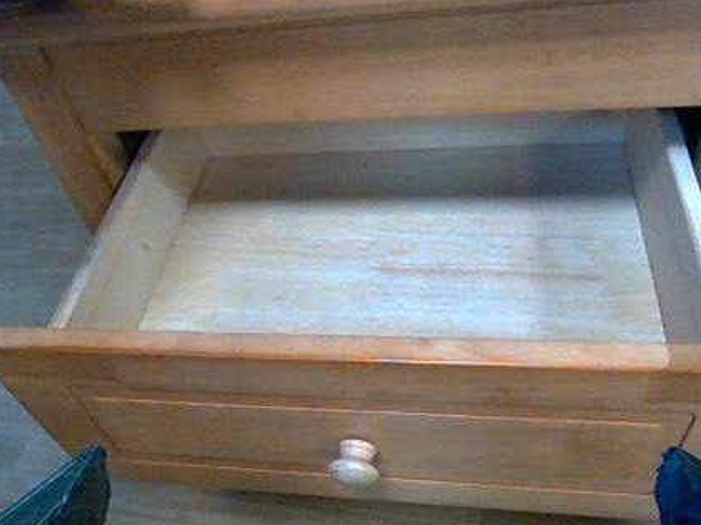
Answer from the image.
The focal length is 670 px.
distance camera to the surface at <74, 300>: 36.6 centimeters
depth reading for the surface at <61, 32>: 36.3 centimeters
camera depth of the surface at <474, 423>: 30.1 centimeters
